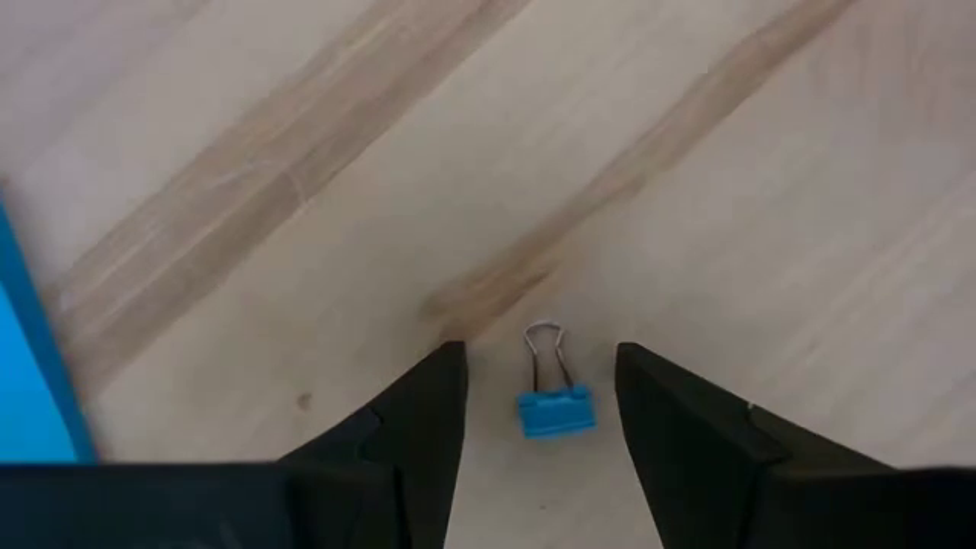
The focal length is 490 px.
The side-to-side move that centers the gripper on the small blue binder clip at column 557, row 414 is 0.4 centimeters right.
